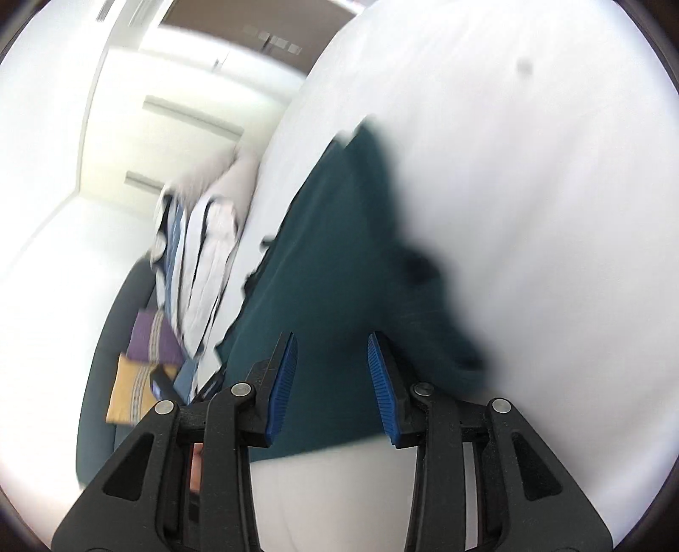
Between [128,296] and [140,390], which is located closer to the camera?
[140,390]

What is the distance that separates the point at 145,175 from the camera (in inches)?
82.83

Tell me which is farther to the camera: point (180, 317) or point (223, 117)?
point (223, 117)

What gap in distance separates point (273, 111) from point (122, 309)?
2.309 metres

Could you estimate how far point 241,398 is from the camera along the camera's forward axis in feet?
0.231

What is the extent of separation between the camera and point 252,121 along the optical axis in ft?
7.398

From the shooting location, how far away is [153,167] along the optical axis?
6.908 ft

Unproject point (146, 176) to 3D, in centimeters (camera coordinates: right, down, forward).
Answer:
(-200.3, -107.2, 211.7)

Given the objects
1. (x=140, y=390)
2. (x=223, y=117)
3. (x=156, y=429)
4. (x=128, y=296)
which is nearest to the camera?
(x=156, y=429)

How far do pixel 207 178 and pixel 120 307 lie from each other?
131.3 cm

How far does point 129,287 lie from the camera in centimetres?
163.4

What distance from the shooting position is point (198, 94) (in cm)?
190.7

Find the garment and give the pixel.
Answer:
(340, 263)

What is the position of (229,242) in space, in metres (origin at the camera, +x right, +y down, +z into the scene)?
(-0.308, -0.104, 0.722)

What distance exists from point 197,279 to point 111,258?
2.151 meters

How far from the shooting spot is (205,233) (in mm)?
700

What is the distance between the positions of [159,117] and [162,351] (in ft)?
7.452

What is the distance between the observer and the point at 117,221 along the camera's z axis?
2.142 metres
